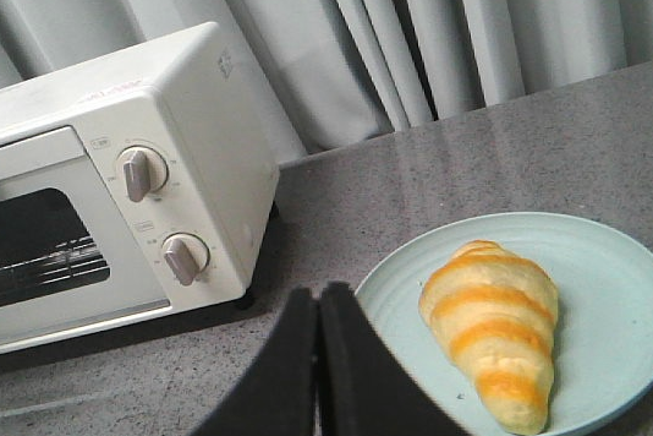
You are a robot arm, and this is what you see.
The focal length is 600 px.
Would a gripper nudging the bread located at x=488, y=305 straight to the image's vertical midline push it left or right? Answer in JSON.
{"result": "left"}
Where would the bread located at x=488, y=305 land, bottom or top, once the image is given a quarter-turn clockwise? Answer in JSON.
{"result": "bottom"}
